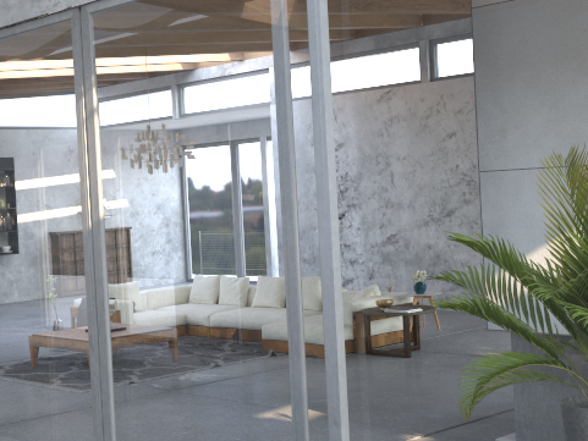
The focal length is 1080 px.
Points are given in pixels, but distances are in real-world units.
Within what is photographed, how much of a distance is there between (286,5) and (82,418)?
9.02ft

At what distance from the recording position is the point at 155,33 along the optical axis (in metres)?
5.47

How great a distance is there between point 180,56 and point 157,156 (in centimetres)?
53

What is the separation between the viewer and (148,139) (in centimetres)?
556

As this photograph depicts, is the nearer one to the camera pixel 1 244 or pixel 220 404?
pixel 220 404

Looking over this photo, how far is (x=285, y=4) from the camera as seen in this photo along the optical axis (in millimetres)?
4784

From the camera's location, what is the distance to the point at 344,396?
4688 mm

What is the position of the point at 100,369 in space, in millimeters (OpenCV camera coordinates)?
(-1069, 825, 5979)

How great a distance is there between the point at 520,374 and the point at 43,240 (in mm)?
3263

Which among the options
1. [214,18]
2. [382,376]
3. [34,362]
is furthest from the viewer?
[34,362]

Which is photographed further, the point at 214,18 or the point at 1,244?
the point at 1,244

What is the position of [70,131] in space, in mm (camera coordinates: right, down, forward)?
(-1261, -503, 6080)

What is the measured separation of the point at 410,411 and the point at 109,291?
2068 millimetres

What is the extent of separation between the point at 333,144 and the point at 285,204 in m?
0.38

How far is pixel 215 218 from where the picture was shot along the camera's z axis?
17.1 ft

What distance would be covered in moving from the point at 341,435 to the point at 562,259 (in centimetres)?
132

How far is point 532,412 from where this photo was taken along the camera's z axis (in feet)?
13.4

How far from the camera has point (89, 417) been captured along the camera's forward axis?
20.0ft

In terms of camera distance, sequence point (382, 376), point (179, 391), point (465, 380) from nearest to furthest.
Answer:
point (465, 380) → point (382, 376) → point (179, 391)

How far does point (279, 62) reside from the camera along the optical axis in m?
4.84

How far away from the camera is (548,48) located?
395 centimetres

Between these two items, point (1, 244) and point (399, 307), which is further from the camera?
point (1, 244)

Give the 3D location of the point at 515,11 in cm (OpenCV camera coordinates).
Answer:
(82, -78, 404)
